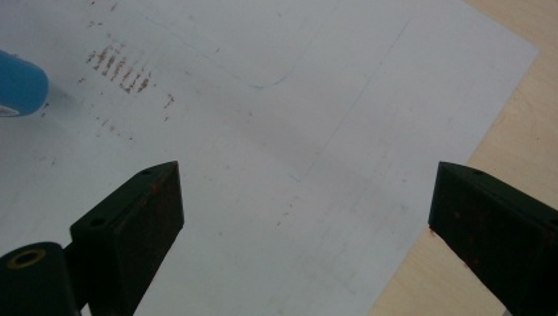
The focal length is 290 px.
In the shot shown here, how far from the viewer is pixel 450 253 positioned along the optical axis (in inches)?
10.16

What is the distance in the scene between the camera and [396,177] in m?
0.266

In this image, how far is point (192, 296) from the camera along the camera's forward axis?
258mm

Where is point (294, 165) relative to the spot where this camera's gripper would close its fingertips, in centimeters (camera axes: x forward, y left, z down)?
(15.7, -0.6, 0.0)

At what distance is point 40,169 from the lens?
0.904ft

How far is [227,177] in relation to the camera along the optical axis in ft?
0.884

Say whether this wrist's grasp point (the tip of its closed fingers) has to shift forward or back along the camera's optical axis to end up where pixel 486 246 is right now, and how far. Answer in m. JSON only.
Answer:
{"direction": "back", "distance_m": 0.039}

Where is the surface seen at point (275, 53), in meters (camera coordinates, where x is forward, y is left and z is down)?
(0.282, 0.003, -0.103)

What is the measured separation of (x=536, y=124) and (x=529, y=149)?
1.00 inches

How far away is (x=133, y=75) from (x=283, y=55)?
15.0cm

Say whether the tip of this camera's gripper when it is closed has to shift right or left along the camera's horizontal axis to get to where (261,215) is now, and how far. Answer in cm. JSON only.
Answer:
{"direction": "left", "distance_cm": 2.5}

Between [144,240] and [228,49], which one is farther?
[228,49]

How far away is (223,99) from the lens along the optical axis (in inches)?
10.94

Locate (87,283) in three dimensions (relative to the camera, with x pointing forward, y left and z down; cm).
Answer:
(6.1, 4.1, 2.7)

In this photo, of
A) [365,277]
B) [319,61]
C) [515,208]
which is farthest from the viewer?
[319,61]

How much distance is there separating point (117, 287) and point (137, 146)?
0.240 metres

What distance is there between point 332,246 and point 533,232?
0.689 feet

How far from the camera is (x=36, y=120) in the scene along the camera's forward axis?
11.06 inches

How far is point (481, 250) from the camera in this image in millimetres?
76

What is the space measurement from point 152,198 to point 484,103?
310mm

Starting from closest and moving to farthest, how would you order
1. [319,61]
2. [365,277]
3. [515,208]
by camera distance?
[515,208] → [365,277] → [319,61]

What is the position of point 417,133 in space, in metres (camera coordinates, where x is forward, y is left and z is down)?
(0.270, -0.132, -0.023)

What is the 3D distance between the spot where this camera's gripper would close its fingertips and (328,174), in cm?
16.0

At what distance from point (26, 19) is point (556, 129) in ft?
1.753

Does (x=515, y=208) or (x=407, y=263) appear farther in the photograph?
(x=407, y=263)

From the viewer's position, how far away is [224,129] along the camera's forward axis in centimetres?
27.4
